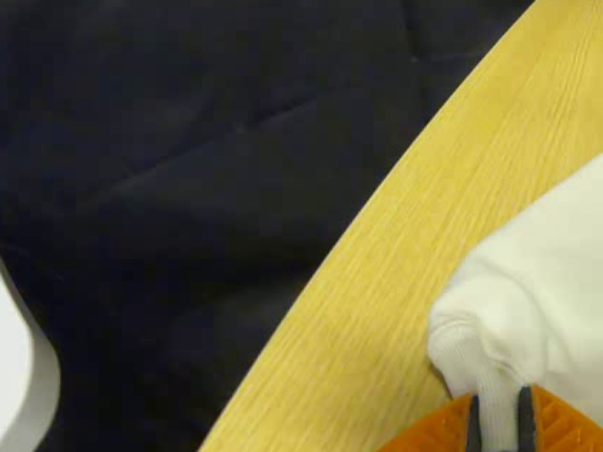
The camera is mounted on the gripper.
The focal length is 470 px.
What's the camera depth reading for the surface at [135, 302]?
Options: 12.6 in | 56.5 in | 5.9 in | 26.6 in
26.6 in
How far is the surface at [595, 218] from where the picture was taken?
Options: 9.4 in | 6.5 in
6.5 in
I need to know which of the surface at [363, 385] and the surface at [447, 200] is farther from the camera.
Options: the surface at [447, 200] | the surface at [363, 385]
the surface at [447, 200]
How far off is the surface at [141, 57] from whoever took this picture?
Options: 34.5 in | 19.8 in
19.8 in
Is it the surface at [563, 325] or the surface at [526, 150] that's farther from the camera?
Options: the surface at [563, 325] | the surface at [526, 150]
the surface at [526, 150]
What is the direct line distance between the surface at [563, 325] and the surface at [595, 218]?
Options: 2.4 in | 5.3 in | 11.4 in
2.4 in
Can you measure the surface at [363, 385] to the surface at [135, 302]?
Options: 23.0 in | 43.4 in
23.0 in
